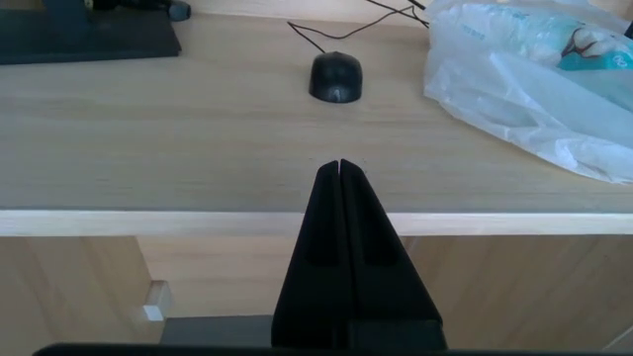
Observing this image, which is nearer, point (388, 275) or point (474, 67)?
point (388, 275)

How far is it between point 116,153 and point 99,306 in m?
0.58

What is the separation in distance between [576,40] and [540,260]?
0.32 m

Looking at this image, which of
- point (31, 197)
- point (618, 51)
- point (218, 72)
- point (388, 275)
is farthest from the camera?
point (218, 72)

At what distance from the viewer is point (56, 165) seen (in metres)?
0.20

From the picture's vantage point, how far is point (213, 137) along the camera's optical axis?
24.1 centimetres

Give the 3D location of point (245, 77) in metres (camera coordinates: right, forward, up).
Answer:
(-0.072, 0.348, 0.118)

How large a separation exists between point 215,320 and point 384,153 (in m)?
1.00

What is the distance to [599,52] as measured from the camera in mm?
258

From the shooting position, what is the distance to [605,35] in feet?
0.87

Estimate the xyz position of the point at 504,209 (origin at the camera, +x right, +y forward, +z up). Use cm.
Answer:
(12.2, 20.6, -1.4)

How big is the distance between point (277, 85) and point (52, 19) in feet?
0.91

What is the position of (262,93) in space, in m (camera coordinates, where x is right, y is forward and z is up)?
(-0.050, 0.320, 0.093)

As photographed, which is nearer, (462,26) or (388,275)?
(388,275)

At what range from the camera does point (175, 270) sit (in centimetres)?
89.5

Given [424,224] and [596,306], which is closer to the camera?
[424,224]

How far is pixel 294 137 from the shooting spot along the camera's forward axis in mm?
249

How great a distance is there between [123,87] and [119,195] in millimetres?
149

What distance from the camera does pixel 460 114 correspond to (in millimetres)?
292

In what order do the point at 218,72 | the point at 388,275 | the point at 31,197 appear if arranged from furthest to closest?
the point at 218,72 → the point at 31,197 → the point at 388,275

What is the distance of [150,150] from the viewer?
22.3cm

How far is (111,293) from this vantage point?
69.4cm

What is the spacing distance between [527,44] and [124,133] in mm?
365
